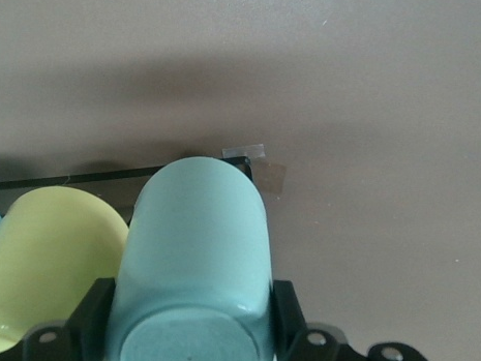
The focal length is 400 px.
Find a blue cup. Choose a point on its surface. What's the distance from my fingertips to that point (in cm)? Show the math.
Where the fingertips would meet: at (196, 299), depth ≈ 16.4 cm
Blue cup: at (189, 335), depth ≈ 12.6 cm
Ahead = object depth - fingertip depth = 12.6 - 16.4 = -3.8 cm
Right of the fingertips ≈ 0.0 cm
Down from the fingertips ≈ -0.2 cm
Straight-line distance = √(ahead² + right² + down²) = √((-3.8)² + 0.0² + (-0.2)²) = 3.8 cm
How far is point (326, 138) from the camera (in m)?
0.29
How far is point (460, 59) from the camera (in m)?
0.27
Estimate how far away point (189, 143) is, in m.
0.29
